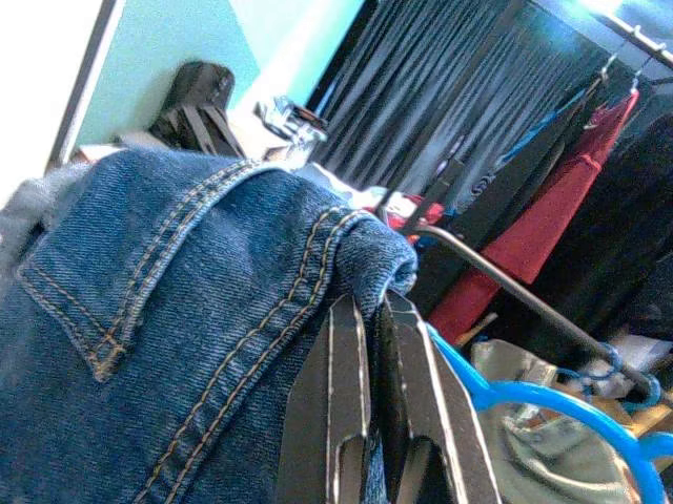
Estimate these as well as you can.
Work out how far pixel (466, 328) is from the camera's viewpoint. 0.845 m
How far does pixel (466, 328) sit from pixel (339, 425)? 0.829 m
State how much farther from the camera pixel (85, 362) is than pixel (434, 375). 0.041 m
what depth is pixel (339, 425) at 0.064 m
